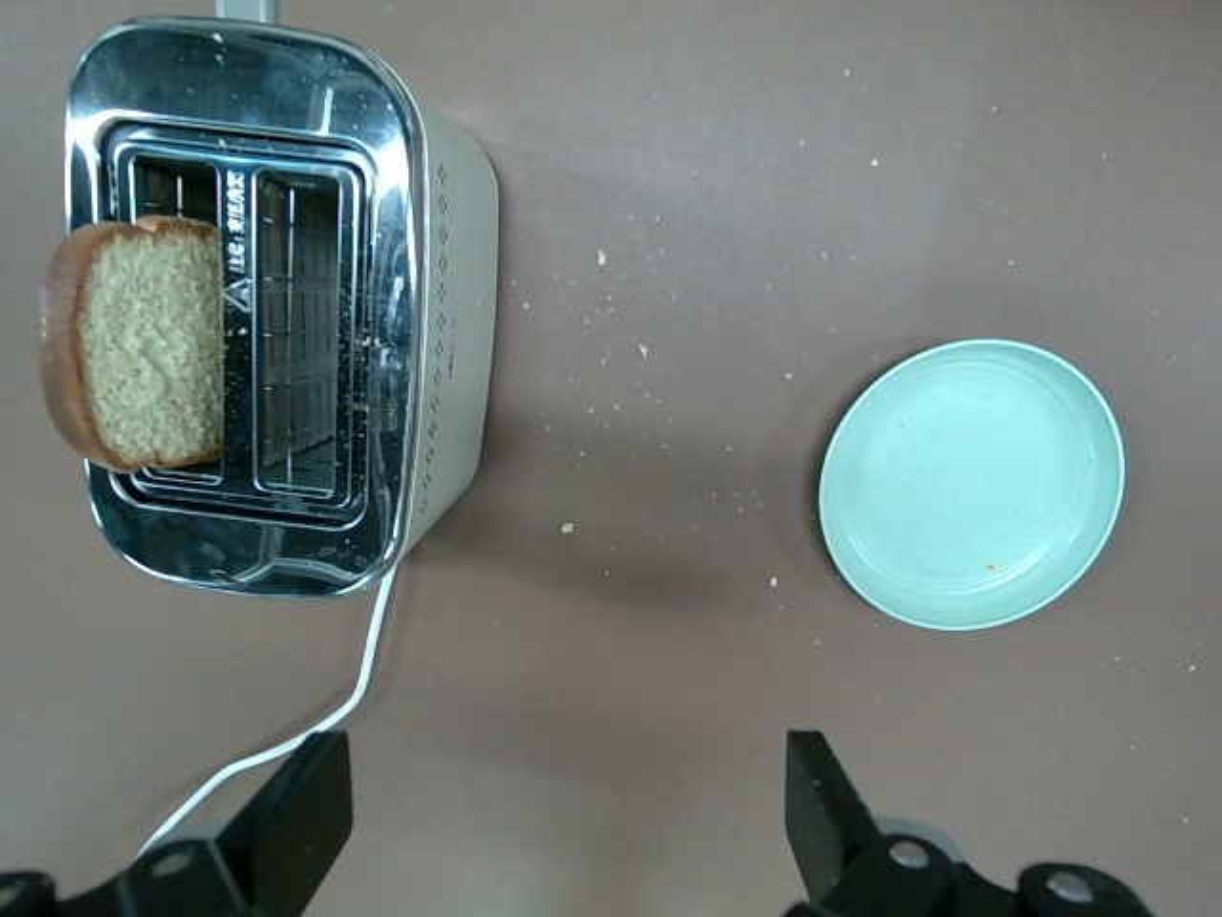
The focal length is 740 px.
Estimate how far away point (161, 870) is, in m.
0.101
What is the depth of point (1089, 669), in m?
0.536
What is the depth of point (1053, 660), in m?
0.535
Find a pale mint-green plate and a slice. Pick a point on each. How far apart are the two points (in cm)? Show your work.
Pale mint-green plate: pixel (974, 478), depth: about 50.2 cm
Slice: pixel (128, 297), depth: about 28.8 cm
Difference in the image plane: about 44.1 cm
Depth difference = 50.2 - 28.8 = 21.4 cm
Total distance = sqrt(difference in the image plane^2 + depth difference^2) = sqrt(44.1^2 + 21.4^2) = 49.0 cm
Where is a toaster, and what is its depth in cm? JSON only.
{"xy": [350, 201], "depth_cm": 30.0}
